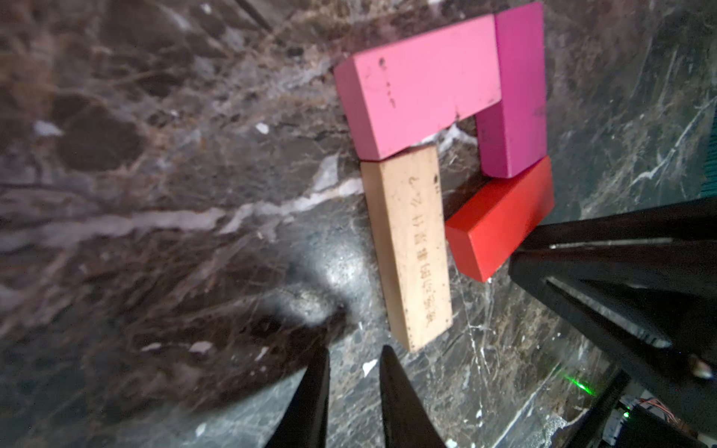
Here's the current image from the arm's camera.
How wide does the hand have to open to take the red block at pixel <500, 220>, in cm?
About 3 cm, judging by the image.
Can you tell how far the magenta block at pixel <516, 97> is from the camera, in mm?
Depth: 104 mm.
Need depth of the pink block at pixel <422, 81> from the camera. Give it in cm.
Estimated at 8 cm.
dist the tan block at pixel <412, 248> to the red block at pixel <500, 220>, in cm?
5 cm or so.
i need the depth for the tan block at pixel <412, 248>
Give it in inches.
Roughly 4 in from the viewpoint.
